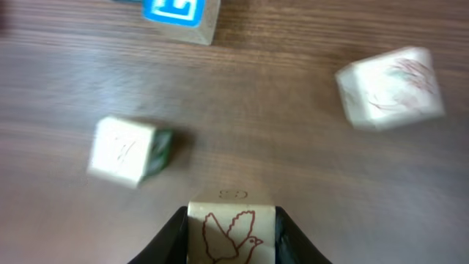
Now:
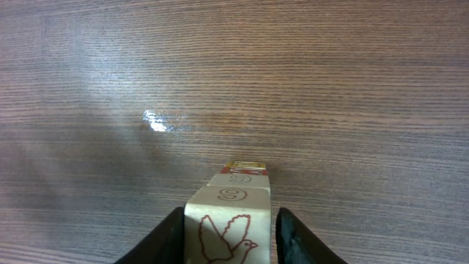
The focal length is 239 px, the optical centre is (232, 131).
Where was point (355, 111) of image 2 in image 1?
out of view
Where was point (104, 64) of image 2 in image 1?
out of view
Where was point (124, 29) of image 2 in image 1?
out of view
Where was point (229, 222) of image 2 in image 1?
moved
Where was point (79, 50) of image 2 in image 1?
out of view
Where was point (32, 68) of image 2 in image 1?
out of view
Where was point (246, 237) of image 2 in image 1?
moved
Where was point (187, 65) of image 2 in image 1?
out of view
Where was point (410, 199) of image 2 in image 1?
out of view
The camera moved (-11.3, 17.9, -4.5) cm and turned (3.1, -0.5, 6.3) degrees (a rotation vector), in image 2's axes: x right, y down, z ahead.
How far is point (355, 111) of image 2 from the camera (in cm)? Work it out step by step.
In image 1: out of view, so can't triangulate
Estimated depth ≈ 18.9 cm
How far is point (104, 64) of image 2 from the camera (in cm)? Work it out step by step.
In image 1: out of view, so can't triangulate
Estimated depth ≈ 21.5 cm
